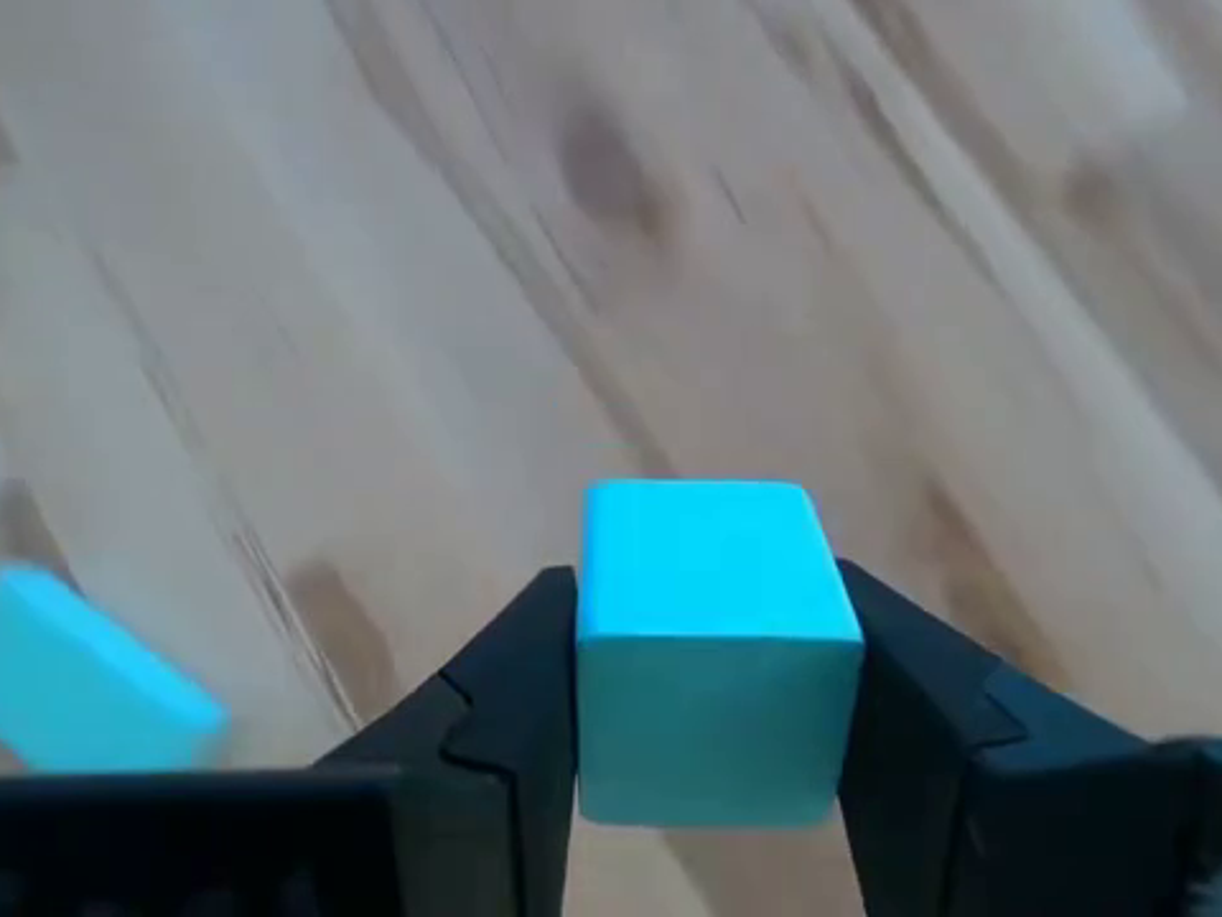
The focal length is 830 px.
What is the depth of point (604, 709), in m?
0.085
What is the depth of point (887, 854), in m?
0.071
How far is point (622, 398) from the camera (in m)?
0.179
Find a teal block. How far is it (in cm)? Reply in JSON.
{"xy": [706, 648], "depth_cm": 8.1}
